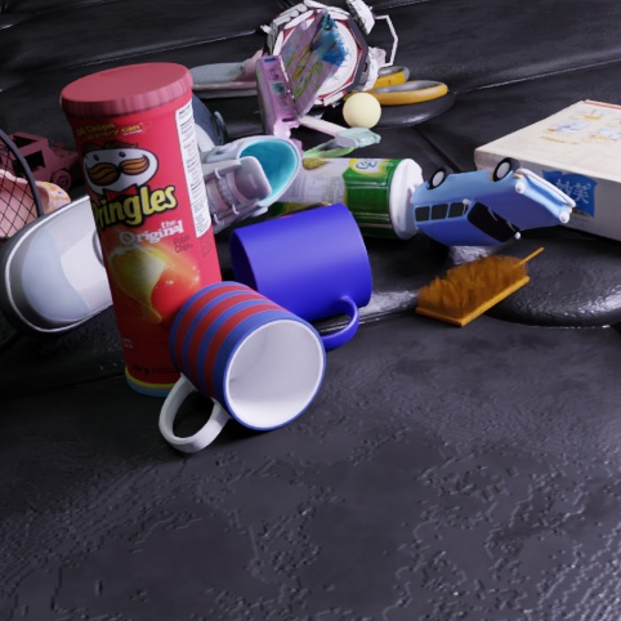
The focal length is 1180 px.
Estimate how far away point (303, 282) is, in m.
0.82
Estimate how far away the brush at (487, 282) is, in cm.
88.3
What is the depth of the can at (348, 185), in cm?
100.9
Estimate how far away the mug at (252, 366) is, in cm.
76.0
